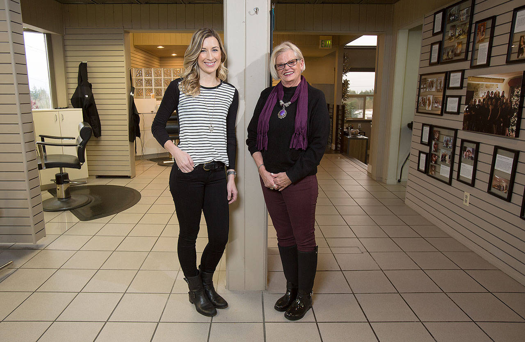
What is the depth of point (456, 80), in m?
3.484
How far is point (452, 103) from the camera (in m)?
3.537
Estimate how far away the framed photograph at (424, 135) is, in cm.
405.9
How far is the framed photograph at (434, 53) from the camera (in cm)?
389.6
